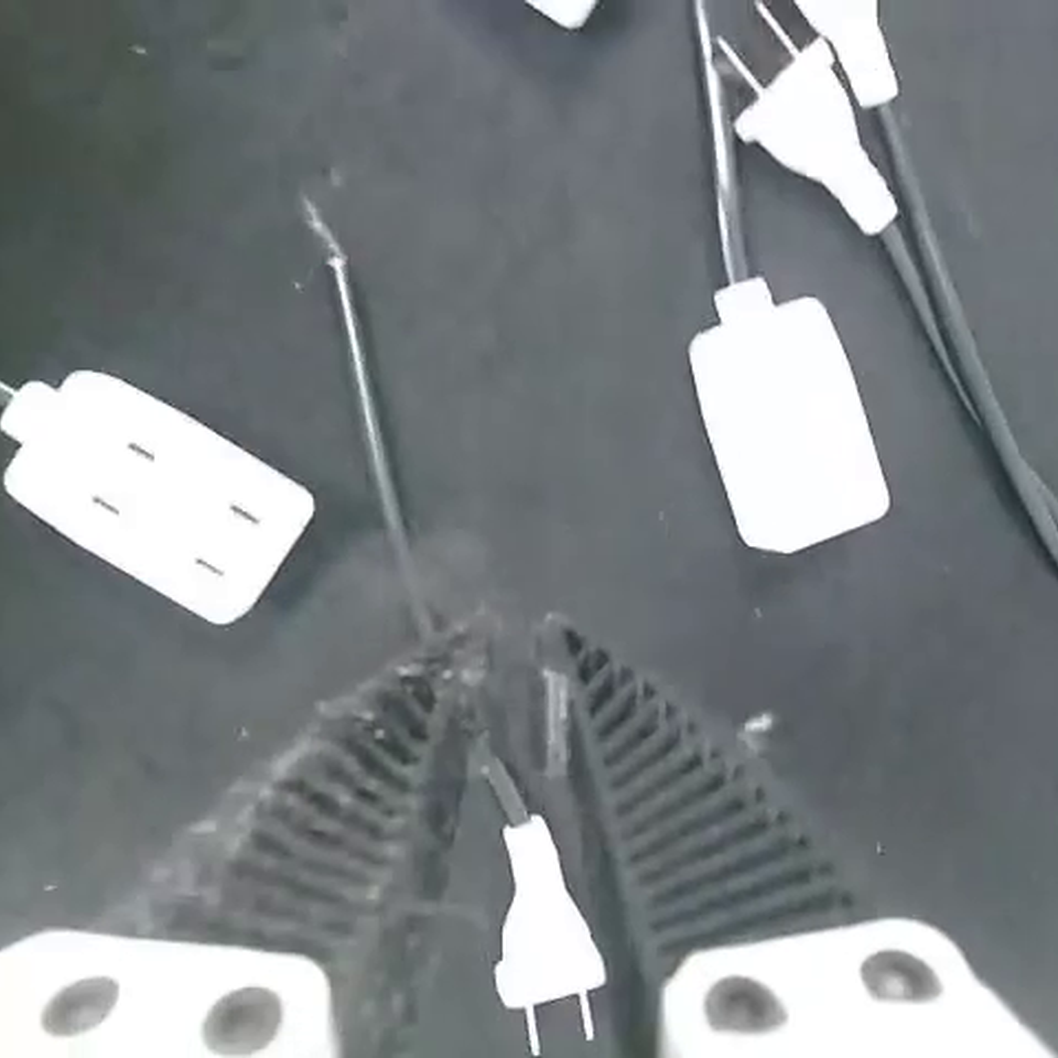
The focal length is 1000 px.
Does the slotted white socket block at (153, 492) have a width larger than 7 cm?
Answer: no
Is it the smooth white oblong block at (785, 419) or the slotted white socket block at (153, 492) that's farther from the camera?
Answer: Farther: the smooth white oblong block
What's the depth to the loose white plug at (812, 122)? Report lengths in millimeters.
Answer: The loose white plug at (812, 122) sits about 216 mm away.
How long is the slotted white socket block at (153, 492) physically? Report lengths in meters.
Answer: 0.060 m end to end.
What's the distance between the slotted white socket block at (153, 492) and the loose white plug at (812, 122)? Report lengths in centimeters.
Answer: It's about 15.5 cm.
